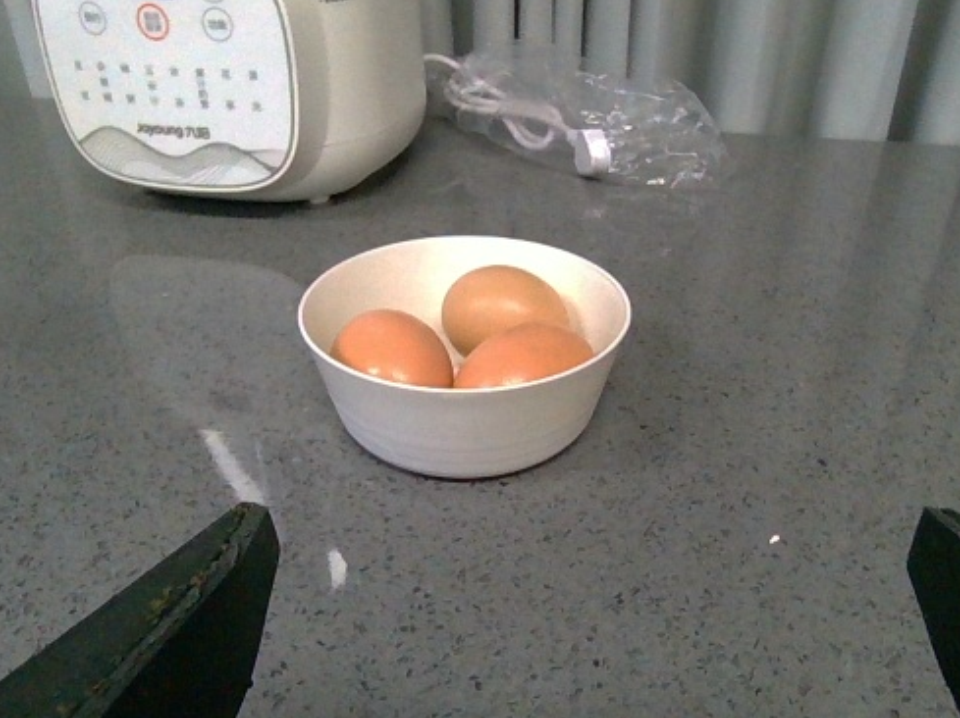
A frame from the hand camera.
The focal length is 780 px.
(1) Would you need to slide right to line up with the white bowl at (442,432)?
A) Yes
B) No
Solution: B
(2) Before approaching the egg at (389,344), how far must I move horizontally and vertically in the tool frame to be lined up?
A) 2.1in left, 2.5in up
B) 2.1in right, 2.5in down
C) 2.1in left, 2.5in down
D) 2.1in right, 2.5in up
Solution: C
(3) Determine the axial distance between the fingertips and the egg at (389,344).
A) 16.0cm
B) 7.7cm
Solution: A
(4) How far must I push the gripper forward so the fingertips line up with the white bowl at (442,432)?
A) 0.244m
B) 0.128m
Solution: B
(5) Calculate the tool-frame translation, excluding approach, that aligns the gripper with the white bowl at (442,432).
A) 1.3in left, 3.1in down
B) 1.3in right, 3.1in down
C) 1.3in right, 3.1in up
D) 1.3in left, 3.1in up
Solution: A
